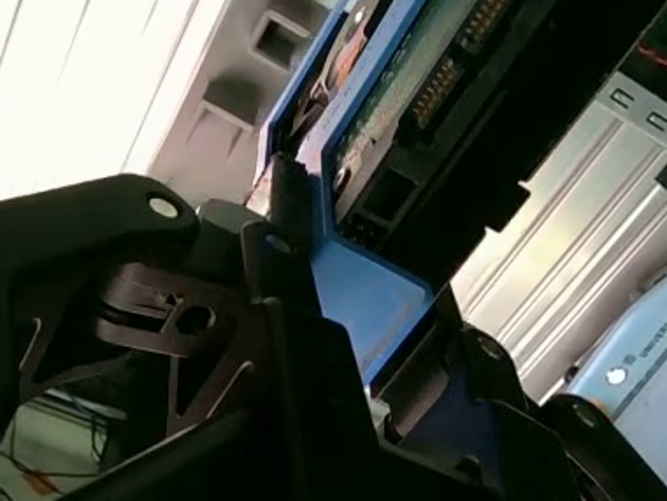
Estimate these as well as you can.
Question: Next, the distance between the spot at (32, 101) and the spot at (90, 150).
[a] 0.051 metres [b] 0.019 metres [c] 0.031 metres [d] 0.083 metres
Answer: [a]

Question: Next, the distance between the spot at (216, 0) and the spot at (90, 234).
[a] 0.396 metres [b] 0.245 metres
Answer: [a]

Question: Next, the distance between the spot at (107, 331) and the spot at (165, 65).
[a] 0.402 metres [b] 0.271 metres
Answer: [a]

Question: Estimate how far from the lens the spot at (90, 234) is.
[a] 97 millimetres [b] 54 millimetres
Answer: [a]

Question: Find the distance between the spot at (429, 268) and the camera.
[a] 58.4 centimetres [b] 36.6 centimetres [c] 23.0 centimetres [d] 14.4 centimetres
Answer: [d]

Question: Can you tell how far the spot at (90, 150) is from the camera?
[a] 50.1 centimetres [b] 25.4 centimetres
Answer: [a]

